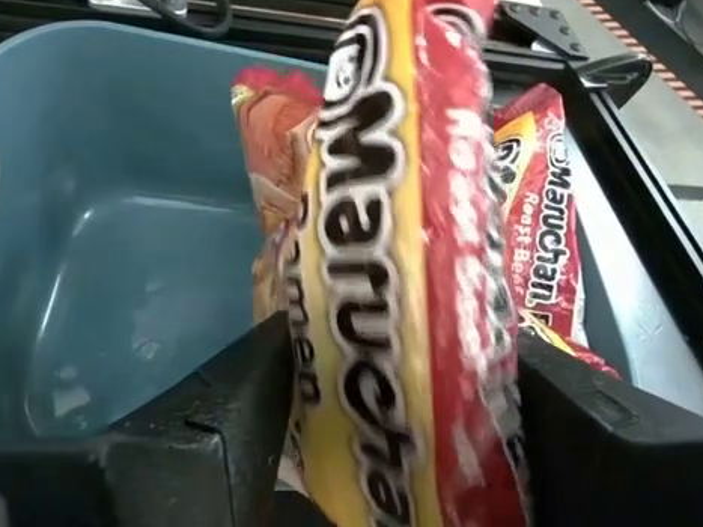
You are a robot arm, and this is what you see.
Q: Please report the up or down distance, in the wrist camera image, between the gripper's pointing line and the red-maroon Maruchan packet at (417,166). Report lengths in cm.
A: 4.3 up
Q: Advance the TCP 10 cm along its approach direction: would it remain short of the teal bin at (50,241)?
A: nope
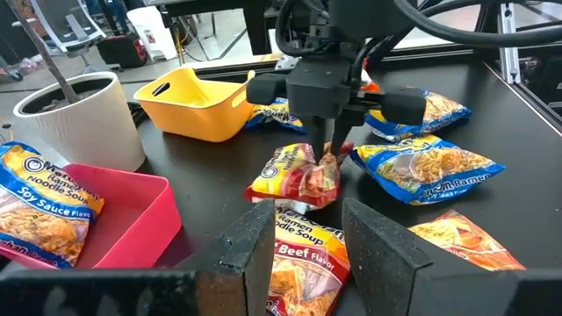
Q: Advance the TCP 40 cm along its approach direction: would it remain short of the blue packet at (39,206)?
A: nope
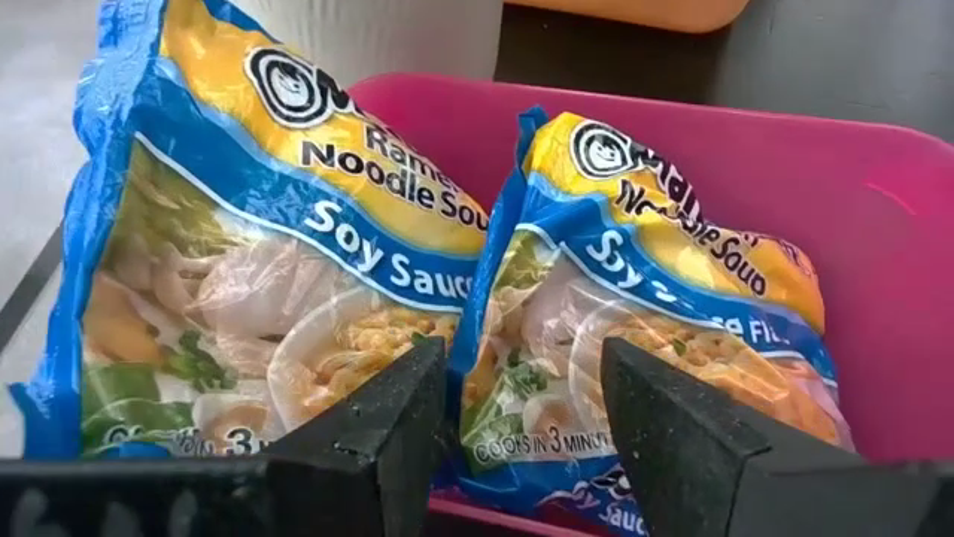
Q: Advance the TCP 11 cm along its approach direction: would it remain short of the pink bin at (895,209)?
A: nope
